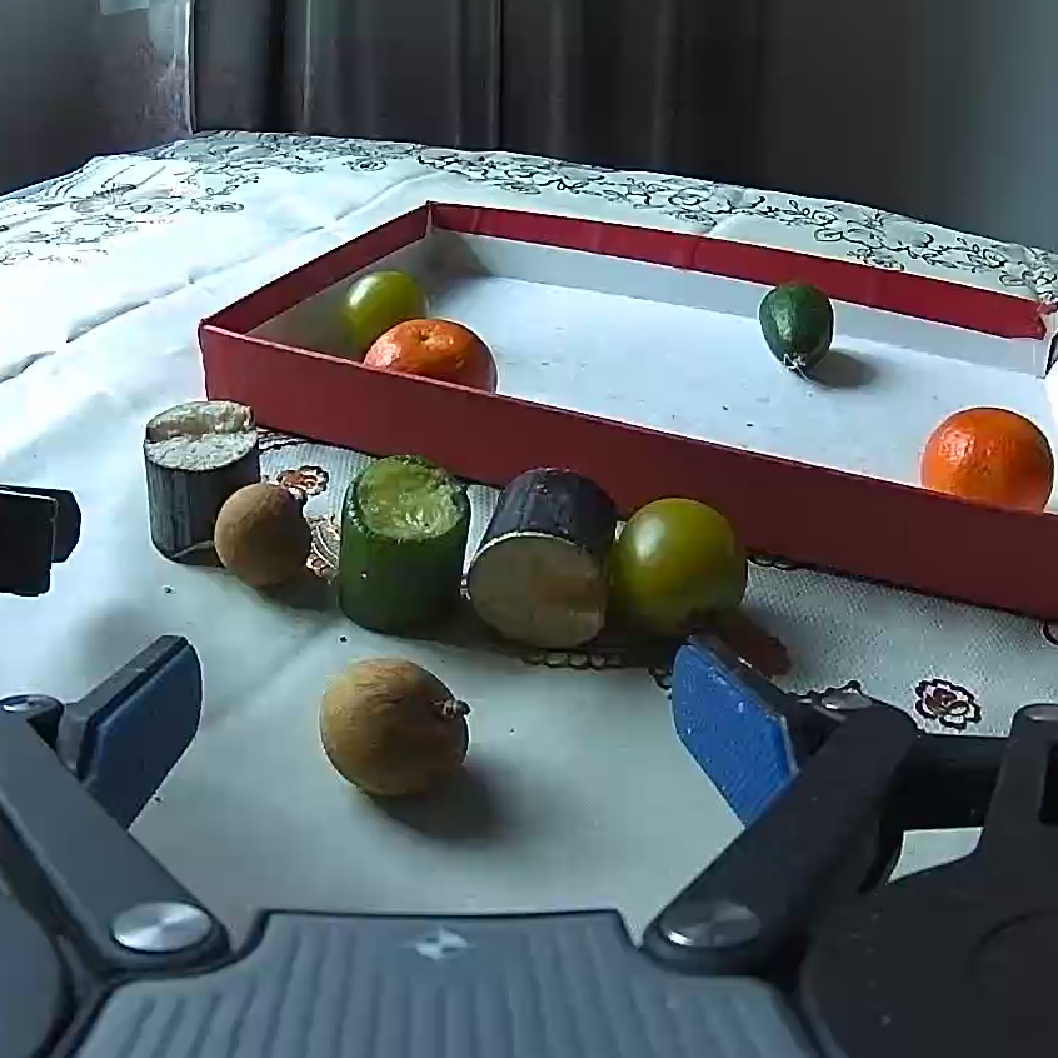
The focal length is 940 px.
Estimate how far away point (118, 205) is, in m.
0.599
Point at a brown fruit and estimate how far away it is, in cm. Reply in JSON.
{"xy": [394, 727], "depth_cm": 17.7}
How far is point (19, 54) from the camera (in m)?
0.859
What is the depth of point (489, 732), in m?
0.202
